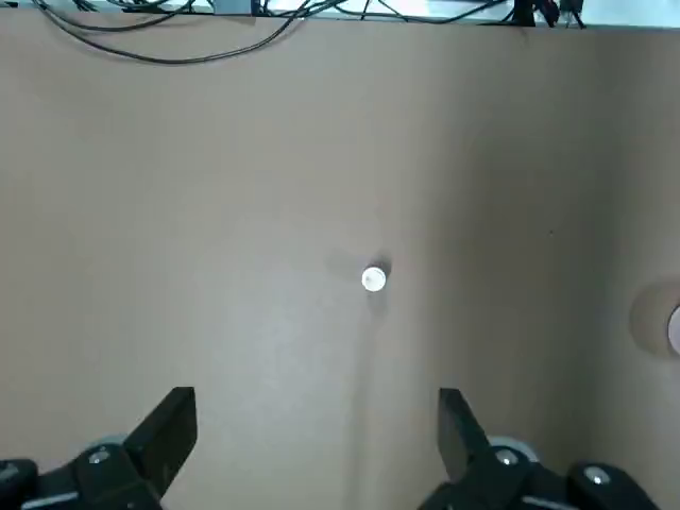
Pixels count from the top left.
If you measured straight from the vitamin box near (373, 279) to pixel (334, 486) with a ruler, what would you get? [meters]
0.34 meters
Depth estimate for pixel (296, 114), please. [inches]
25 inches
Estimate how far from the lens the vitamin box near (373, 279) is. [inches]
23 inches
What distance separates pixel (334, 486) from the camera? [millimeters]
642 millimeters
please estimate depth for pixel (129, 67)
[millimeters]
632 millimeters
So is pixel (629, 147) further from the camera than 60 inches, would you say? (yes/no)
no
